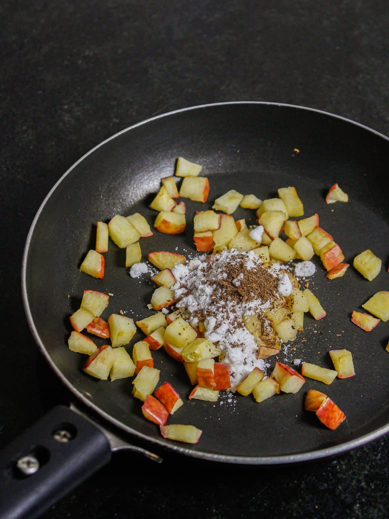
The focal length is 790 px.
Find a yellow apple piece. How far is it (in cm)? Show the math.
Location: (121, 329)
Edges: (119, 314), (122, 345)
Span in the image = sqrt((122 - 119)^2 + (345 - 314)^2) = 31 px
True span: about 1.9 cm
Depth = focal length * true span / span in the image = 790 * 1.9 / 31 = 48.4 cm
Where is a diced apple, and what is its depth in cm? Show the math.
Location: (181, 433)
Edges: (160, 430), (201, 435)
Span in the image = sqrt((201 - 160)^2 + (435 - 430)^2) = 41 px
True span: about 2.2 cm
Depth = focal length * true span / span in the image = 790 * 2.2 / 41 = 42.4 cm
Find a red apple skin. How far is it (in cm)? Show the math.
Location: (154, 411)
Edges: (145, 399), (165, 423)
Span in the image = sqrt((165 - 145)^2 + (423 - 399)^2) = 31 px
True span: about 1.7 cm
Depth = focal length * true span / span in the image = 790 * 1.7 / 31 = 43.3 cm
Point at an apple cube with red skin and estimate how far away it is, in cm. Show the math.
Location: (287, 378)
Edges: (275, 367), (299, 389)
Span in the image = sqrt((299 - 275)^2 + (389 - 367)^2) = 33 px
True span: about 1.8 cm
Depth = focal length * true span / span in the image = 790 * 1.8 / 33 = 43.1 cm
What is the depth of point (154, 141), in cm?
54.9
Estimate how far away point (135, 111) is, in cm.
61.4
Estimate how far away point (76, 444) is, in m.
0.38
